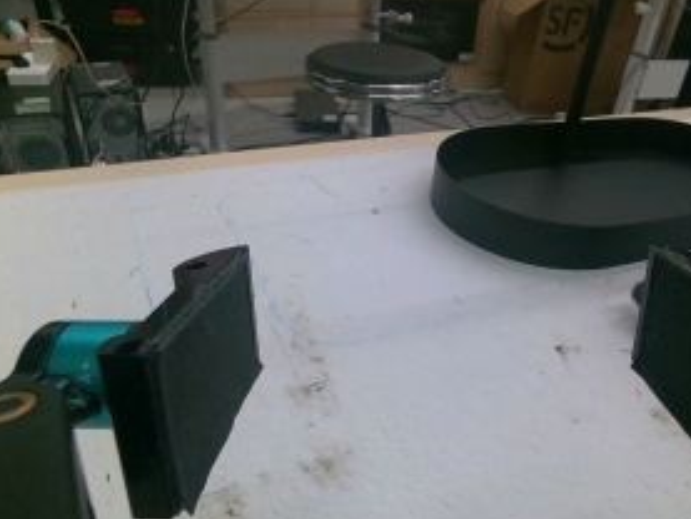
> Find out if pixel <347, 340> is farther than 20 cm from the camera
Yes.
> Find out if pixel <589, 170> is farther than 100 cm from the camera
No.
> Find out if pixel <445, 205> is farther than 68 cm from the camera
No.
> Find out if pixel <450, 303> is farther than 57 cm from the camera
No.
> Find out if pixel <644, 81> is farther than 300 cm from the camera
No.
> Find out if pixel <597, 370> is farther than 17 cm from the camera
Yes.
